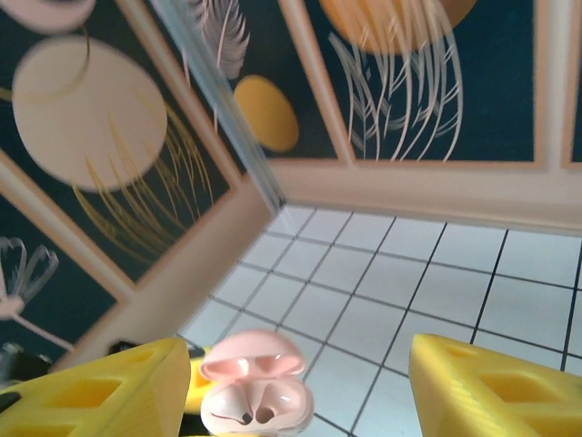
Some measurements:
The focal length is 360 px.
**Question:** Would the pale pink earbud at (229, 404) remain out of reach after the fingertips travel 13 cm straight toward it? (yes/no)
**Answer:** no

**Question:** Which vertical direction in image space decreases the gripper's distance from the pale pink charging case at (257, 361)?
**Answer:** down

**Question:** Will the fingertips go beyond the pale pink charging case at (257, 361) if the gripper is pushed forward 2 cm? (yes/no)
**Answer:** no

**Question:** Should the gripper move to the right or to the left in order to line up with the pale pink charging case at (257, 361)?
**Answer:** left

